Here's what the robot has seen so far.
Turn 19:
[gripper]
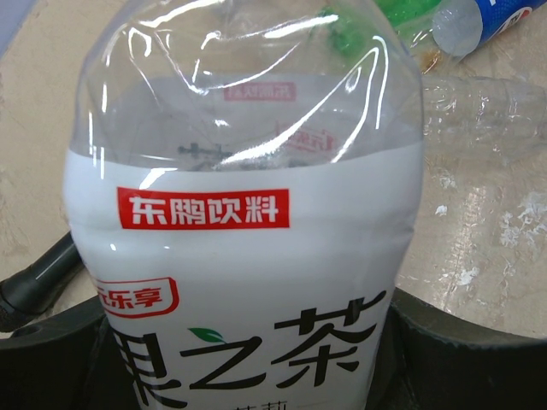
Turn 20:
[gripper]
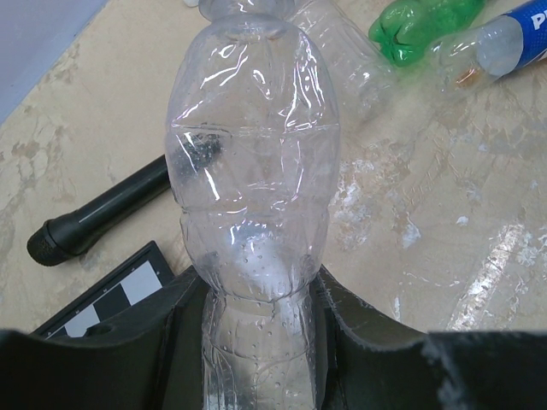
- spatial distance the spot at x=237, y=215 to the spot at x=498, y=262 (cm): 28
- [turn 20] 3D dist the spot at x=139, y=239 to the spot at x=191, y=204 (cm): 30
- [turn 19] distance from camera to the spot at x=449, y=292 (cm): 27
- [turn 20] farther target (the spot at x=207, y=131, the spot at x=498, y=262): spot at x=498, y=262
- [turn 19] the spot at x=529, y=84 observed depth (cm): 30
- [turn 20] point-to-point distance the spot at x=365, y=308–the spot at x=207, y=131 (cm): 7
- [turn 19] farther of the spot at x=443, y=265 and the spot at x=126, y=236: spot at x=443, y=265
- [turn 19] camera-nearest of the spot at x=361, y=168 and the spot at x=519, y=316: spot at x=361, y=168
